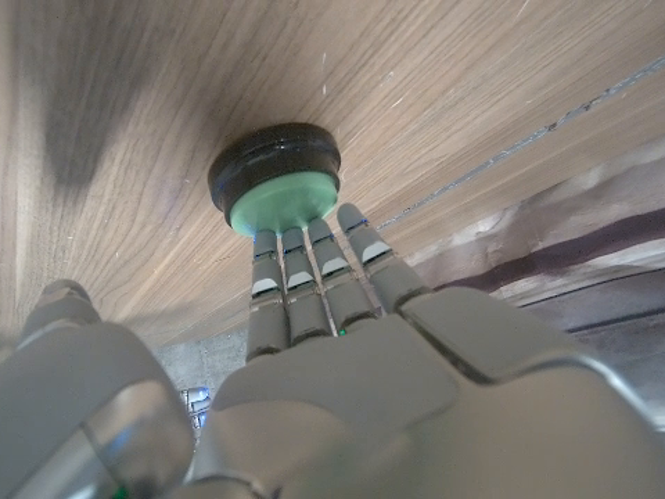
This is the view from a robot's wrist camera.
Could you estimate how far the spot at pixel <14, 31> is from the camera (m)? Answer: 0.069 m
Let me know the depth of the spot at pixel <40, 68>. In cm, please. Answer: 7.9 cm
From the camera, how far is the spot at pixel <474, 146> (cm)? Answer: 22.2 cm
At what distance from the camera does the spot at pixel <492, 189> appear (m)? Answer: 0.313 m
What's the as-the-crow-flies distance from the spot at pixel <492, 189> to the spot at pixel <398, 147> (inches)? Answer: 6.4 in
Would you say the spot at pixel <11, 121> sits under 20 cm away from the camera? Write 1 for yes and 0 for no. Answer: 1
